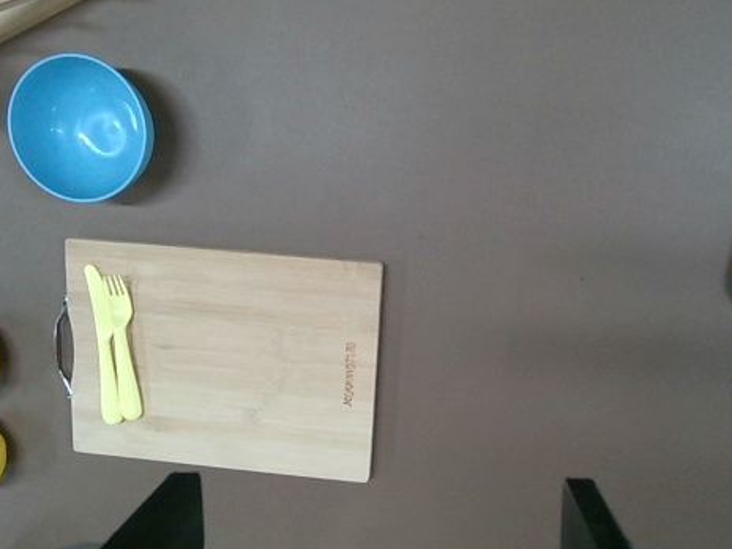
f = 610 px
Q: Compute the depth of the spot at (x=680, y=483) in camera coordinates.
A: 61.3 centimetres.
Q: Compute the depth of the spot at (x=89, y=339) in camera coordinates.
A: 67.3 centimetres.
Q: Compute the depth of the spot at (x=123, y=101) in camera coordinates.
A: 60.9 centimetres.
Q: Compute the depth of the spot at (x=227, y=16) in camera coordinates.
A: 60.4 centimetres.
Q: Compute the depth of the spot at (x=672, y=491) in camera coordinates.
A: 61.6 centimetres.
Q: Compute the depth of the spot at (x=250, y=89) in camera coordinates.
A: 61.2 centimetres.
